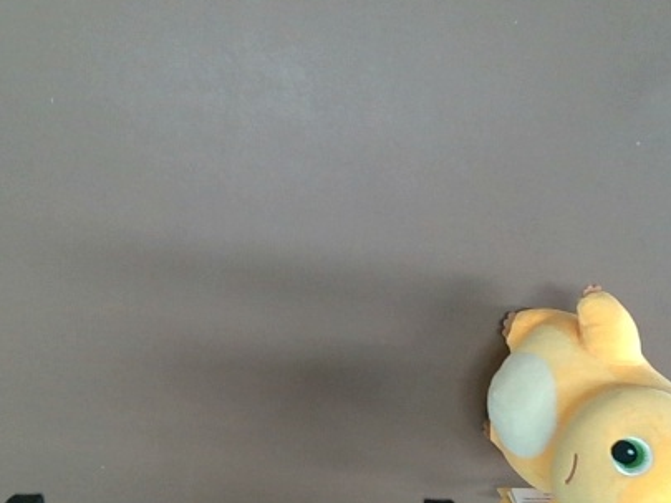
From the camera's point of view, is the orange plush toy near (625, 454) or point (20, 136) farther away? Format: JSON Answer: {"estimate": "point (20, 136)"}
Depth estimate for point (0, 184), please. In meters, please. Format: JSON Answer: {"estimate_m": 0.548}
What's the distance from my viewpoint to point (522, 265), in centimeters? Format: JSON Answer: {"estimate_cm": 60.2}
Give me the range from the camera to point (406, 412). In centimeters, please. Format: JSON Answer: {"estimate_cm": 61.8}
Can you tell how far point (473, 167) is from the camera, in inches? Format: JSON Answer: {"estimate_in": 22.9}
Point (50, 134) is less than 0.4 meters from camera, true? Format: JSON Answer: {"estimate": false}
